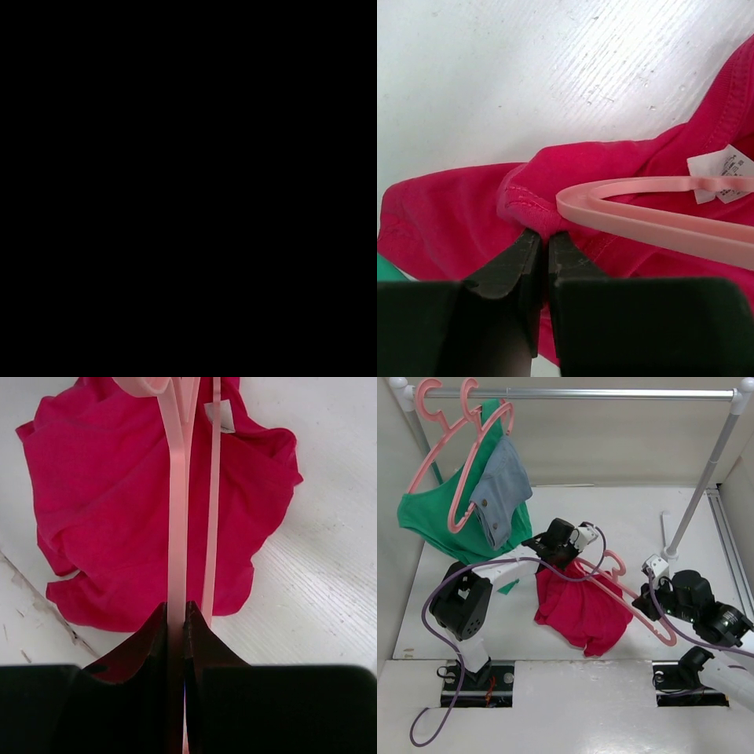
The approach depth from the fingertips to the t-shirt at column 446, row 212 is about 4 centimeters.
The sideways correction needed to align the end effector with the t-shirt at column 446, row 212 is 7 centimeters to the left.
